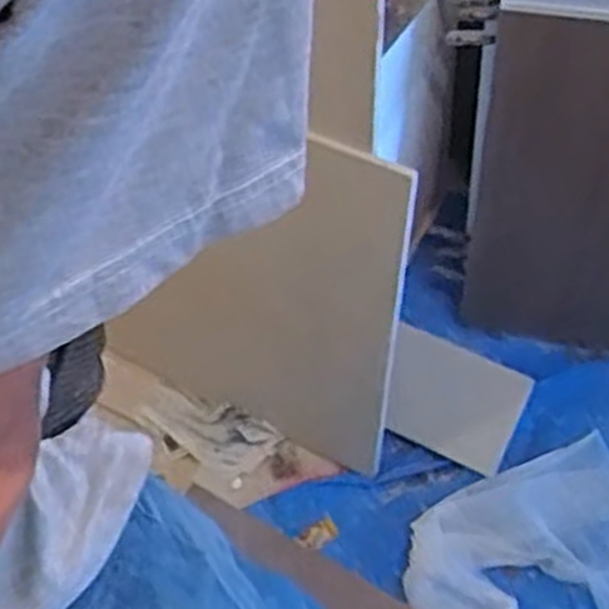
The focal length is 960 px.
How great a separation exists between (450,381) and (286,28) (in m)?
1.578

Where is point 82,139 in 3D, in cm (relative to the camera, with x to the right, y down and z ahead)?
(-5.2, -3.8, 22.3)

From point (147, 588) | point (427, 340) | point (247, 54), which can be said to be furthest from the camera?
point (427, 340)

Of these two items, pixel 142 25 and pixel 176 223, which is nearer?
pixel 142 25

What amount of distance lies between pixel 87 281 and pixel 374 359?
1.271 metres

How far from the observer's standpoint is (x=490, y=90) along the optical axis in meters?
1.629

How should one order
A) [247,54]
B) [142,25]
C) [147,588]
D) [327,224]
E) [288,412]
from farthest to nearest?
[288,412] → [327,224] → [147,588] → [247,54] → [142,25]

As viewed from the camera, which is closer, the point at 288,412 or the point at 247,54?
the point at 247,54

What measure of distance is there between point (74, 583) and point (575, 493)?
143.3cm

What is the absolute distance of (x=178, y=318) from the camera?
5.485 feet

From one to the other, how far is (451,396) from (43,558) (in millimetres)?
1390

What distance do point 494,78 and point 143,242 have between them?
1.414 metres

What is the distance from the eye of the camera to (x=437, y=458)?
5.878 feet

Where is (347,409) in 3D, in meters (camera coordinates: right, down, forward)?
(0.072, 0.173, 1.609)

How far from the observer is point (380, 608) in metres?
1.296

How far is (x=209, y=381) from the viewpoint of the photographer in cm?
170.6

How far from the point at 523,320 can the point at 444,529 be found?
43.4cm

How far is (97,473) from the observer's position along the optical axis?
48.9 cm

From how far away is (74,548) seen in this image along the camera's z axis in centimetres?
47.6

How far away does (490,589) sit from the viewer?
1695 millimetres

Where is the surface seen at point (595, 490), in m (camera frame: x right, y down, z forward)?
(0.529, 0.337, 1.756)

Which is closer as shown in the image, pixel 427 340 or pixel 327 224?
pixel 327 224

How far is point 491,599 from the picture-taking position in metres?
1.695
